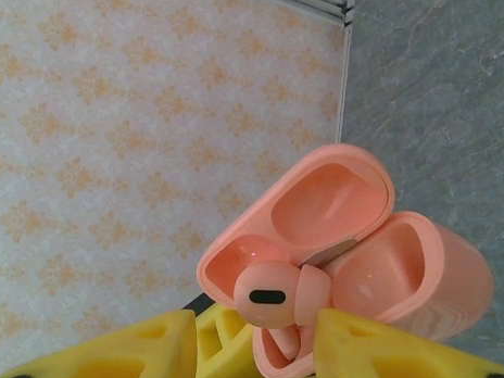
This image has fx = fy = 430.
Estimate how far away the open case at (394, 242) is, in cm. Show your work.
Physical size ≈ 5.5 cm
Opposite edges: (239, 218), (481, 256)
Size in the image = √((481 - 239)² + (256 - 218)²) = 245 px
Distance = focal length × physical size / size in the image = 430 × 5.5 / 245 = 9.7 cm
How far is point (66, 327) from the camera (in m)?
0.614
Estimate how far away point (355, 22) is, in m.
0.745
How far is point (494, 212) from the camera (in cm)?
44.5
